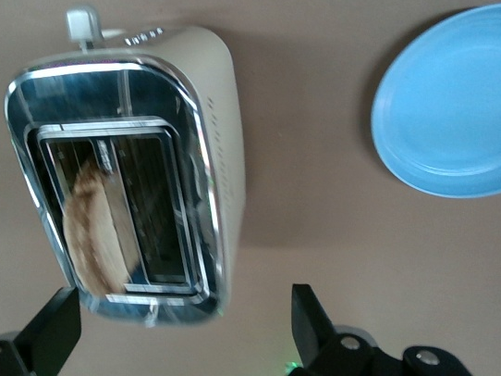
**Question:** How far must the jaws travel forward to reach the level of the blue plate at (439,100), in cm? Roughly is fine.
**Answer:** Still 21 centimeters.

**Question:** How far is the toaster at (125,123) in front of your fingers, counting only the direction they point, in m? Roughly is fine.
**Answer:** Roughly 0.09 meters ahead of the tips.

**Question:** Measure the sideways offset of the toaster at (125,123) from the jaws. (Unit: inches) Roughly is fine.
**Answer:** Just about 2 inches to the left.

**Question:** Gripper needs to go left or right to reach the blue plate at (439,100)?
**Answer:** I'm going with right.

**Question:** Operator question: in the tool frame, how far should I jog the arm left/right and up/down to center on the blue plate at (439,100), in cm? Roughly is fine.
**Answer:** Shift 25 centimeters to the right and 10 centimeters up.

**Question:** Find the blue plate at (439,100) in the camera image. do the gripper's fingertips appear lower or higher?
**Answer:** The gripper's fingertips are lower in the camera image.

